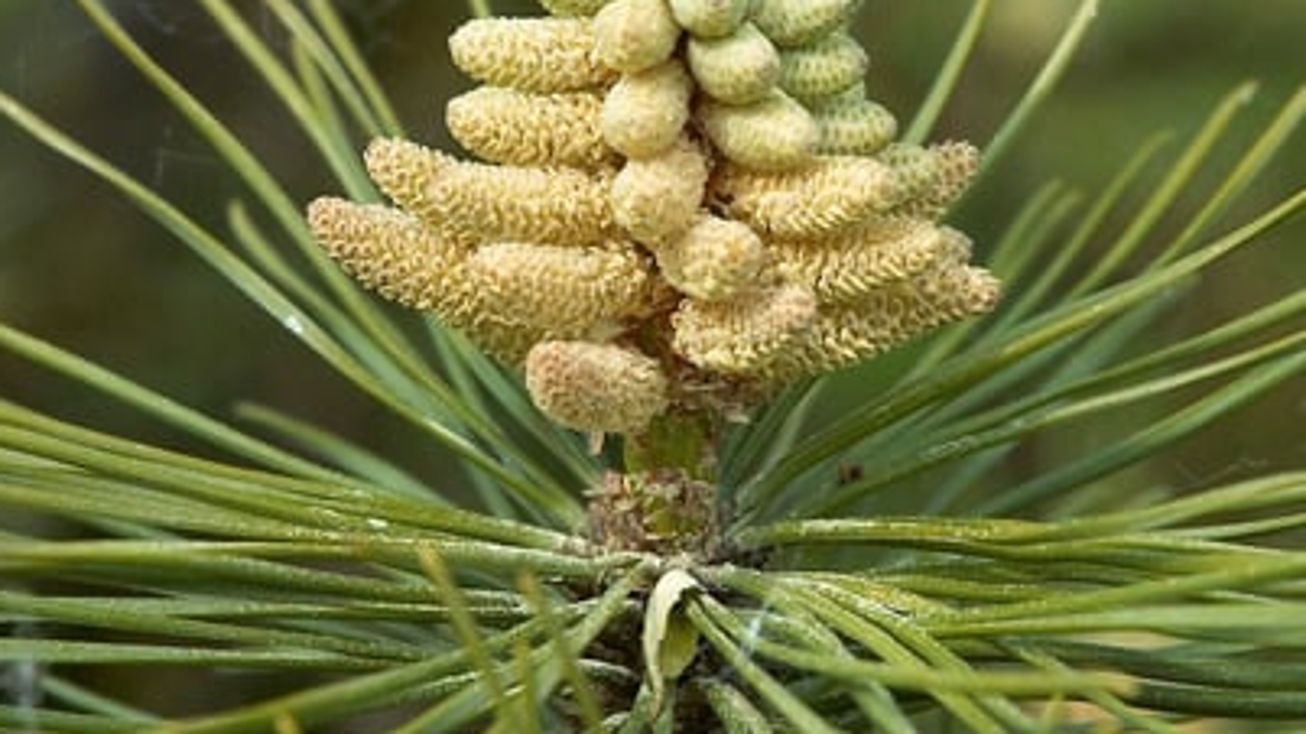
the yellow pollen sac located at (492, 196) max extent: 1.8 cm
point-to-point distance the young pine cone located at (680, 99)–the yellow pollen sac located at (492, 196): 1.6 cm
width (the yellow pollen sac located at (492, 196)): 0.5 cm
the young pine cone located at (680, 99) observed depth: 26.8 cm
